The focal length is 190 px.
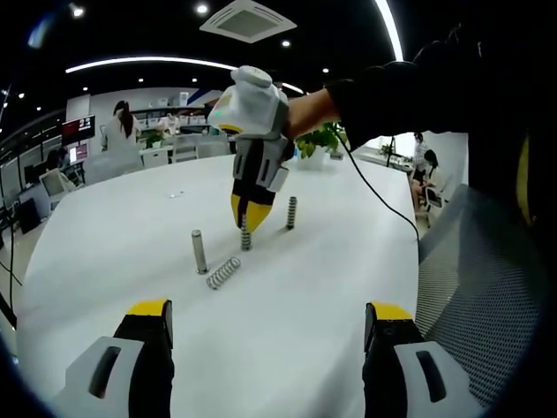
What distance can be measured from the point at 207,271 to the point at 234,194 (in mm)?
112

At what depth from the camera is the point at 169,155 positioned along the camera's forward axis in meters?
2.571

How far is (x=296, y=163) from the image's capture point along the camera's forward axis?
42.91 inches

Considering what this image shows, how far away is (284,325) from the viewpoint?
15.8 centimetres

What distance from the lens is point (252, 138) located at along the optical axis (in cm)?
22.9

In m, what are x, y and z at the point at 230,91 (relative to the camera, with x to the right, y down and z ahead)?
(-0.049, -0.125, 0.165)

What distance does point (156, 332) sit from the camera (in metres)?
0.058

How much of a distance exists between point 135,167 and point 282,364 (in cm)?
147.9

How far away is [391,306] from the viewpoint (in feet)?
0.291

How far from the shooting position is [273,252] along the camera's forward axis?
0.273m

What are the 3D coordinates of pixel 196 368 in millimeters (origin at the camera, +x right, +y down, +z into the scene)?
(-67, 132, 101)

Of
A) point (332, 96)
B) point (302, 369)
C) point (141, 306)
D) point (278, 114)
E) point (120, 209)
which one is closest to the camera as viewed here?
point (141, 306)

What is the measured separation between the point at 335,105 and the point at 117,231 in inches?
17.35

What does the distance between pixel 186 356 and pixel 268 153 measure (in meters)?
0.232

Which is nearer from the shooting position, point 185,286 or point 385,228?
point 185,286

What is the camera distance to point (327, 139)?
851mm

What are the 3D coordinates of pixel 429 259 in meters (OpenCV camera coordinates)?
(0.297, 0.093, 0.267)

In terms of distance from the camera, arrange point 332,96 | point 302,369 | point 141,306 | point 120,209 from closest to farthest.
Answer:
point 141,306 → point 302,369 → point 332,96 → point 120,209

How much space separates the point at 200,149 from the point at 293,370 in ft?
9.825

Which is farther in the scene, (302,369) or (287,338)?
(287,338)

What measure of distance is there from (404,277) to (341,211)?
240mm

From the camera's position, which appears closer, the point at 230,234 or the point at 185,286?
the point at 185,286

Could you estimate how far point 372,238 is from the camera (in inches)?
12.96
